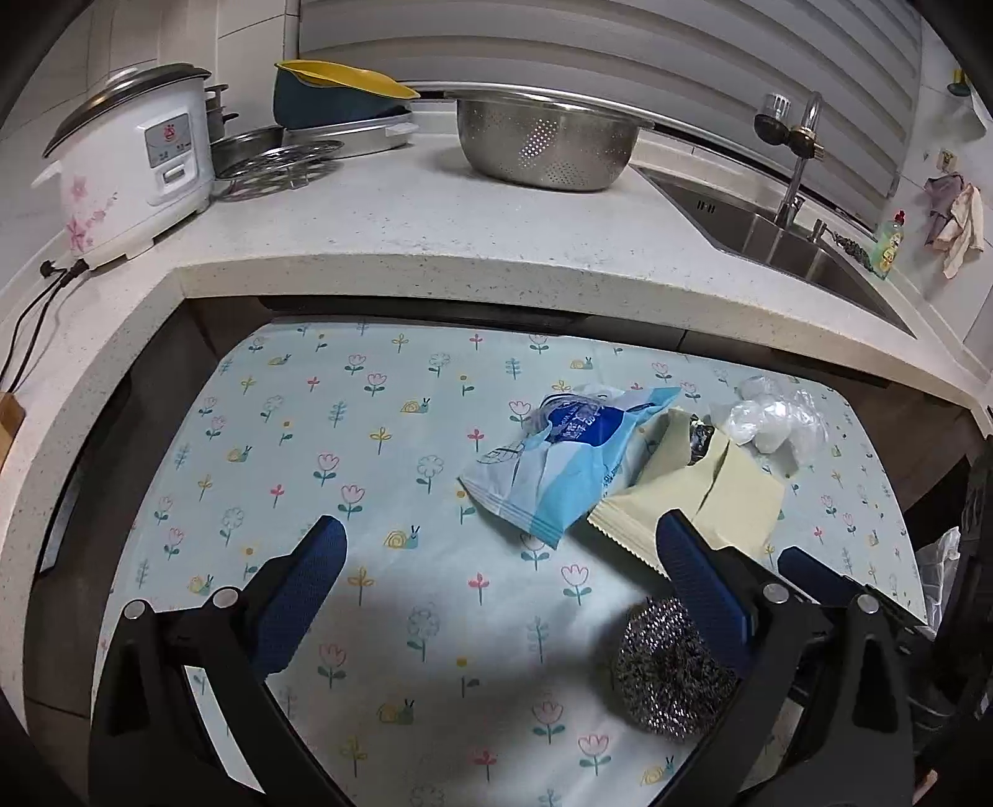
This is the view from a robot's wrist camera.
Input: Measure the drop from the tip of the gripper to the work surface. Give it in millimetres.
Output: I'd estimate 80 millimetres.
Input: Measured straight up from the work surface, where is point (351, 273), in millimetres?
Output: Its height is 56 millimetres.
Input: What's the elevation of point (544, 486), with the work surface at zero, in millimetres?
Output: Its height is 44 millimetres.
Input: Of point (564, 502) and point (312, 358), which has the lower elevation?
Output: It's point (312, 358).
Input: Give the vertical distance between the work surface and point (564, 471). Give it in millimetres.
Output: It's 49 millimetres up.
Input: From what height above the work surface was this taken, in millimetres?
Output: The camera is at 200 millimetres.
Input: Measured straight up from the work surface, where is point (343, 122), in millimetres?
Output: It's 150 millimetres up.
